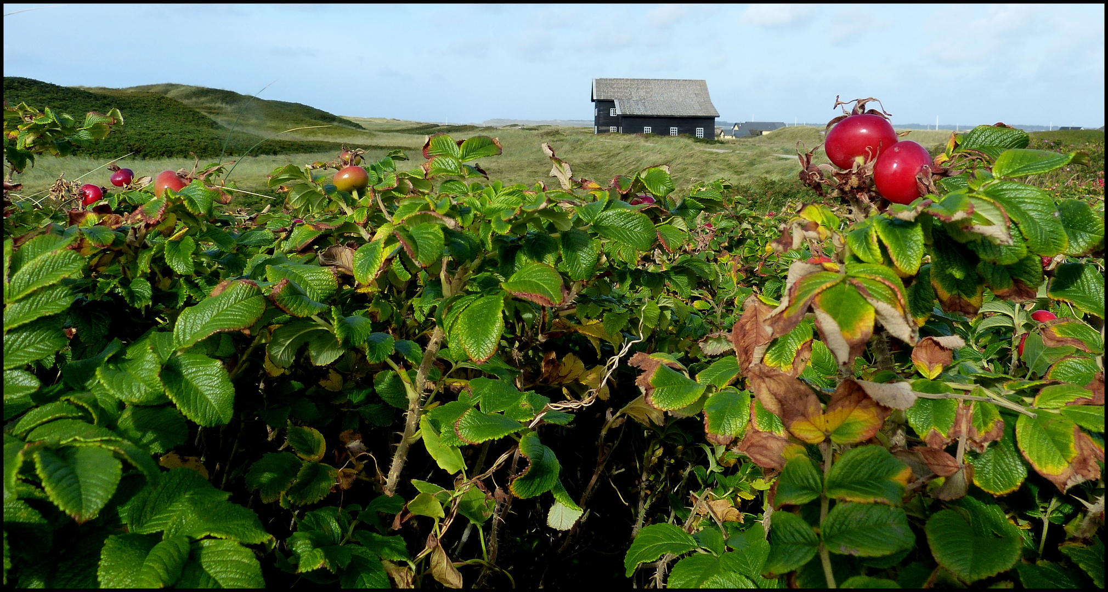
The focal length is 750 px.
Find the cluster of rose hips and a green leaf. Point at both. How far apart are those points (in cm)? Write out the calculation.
Cluster of rose hips: pixel (881, 148), depth ≈ 30.7 cm
Green leaf: pixel (219, 314), depth ≈ 28.8 cm
Offset across the image ≈ 27.3 cm
Depth offset = 30.7 − 28.8 = 1.9 cm
Straight-line distance = √(offset across the image² + depth offset²) = √(27.3² + 1.9²) = 27.4 cm
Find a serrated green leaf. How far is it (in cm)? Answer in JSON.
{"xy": [973, 540], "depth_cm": 27.6}
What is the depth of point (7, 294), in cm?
28.0
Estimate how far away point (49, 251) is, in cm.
28.3
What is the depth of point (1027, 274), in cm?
28.7
